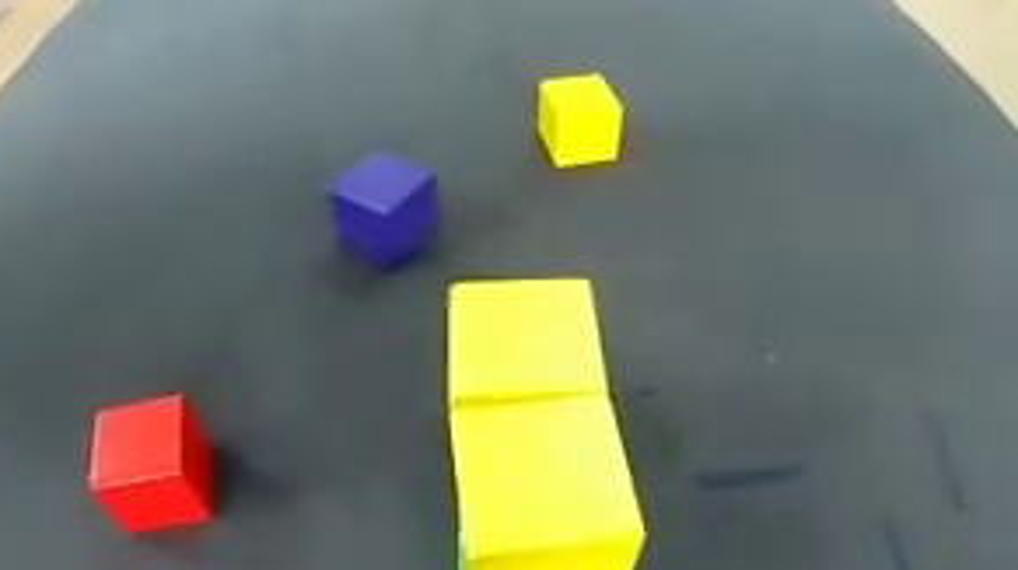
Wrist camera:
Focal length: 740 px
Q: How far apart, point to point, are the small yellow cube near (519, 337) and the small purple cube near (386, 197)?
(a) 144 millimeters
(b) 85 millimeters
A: (a) 144 millimeters
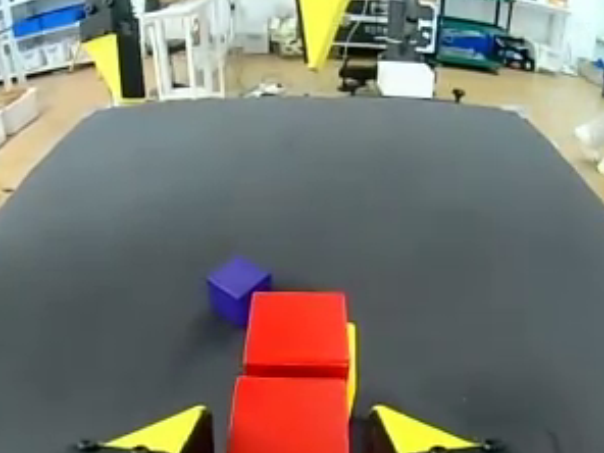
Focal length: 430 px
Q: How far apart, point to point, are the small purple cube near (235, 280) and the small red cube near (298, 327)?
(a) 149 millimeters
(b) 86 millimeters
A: (a) 149 millimeters
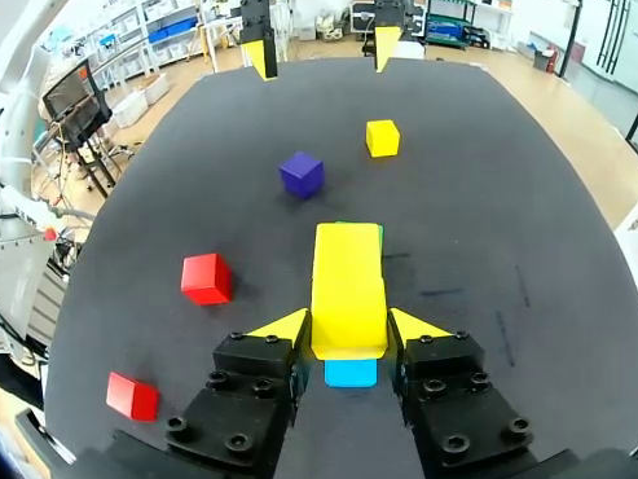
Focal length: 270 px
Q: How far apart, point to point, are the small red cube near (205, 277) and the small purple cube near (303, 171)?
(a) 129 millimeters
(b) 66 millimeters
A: (a) 129 millimeters
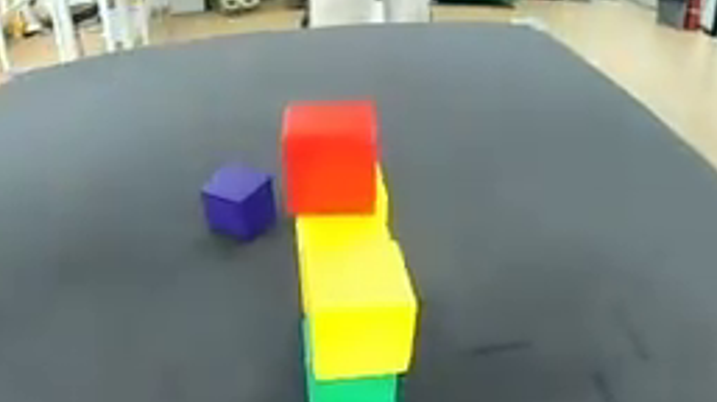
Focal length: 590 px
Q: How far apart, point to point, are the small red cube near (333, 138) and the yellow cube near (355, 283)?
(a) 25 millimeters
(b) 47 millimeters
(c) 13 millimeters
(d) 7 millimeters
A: (b) 47 millimeters
